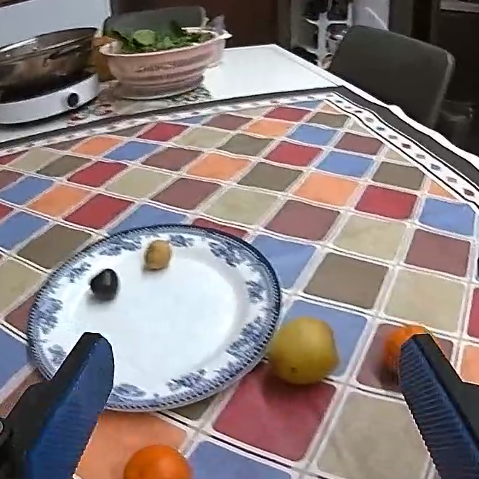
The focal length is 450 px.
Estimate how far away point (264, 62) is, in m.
1.102
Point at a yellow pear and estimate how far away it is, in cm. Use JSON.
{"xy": [303, 352], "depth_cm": 28.6}
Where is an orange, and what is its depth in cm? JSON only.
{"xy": [158, 474], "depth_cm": 21.8}
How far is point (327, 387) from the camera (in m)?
0.303
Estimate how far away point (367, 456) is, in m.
0.254
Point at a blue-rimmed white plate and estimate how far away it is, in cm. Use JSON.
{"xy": [186, 326], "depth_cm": 35.4}
